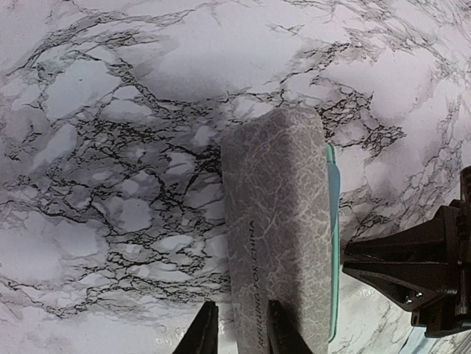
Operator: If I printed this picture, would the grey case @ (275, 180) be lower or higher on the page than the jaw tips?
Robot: Higher
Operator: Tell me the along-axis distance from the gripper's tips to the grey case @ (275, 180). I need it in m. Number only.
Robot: 0.02
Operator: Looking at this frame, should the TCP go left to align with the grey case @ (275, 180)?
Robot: No
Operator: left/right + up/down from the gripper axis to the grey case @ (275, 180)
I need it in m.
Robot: right by 0.01, up by 0.05
